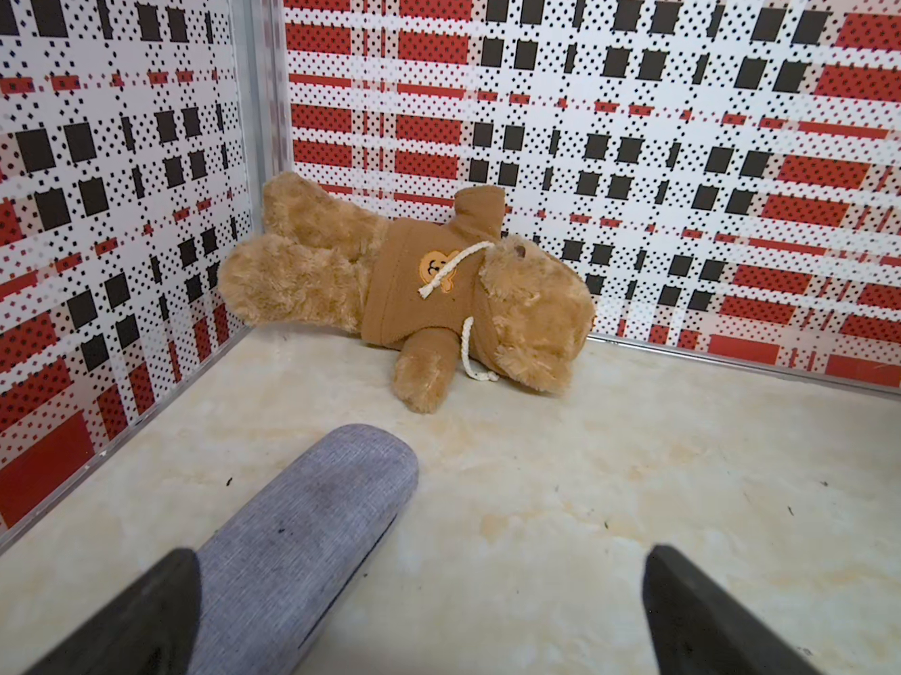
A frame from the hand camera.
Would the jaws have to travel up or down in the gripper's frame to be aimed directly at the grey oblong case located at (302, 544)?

down

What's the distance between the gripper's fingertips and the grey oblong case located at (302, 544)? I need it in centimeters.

13.9 centimeters

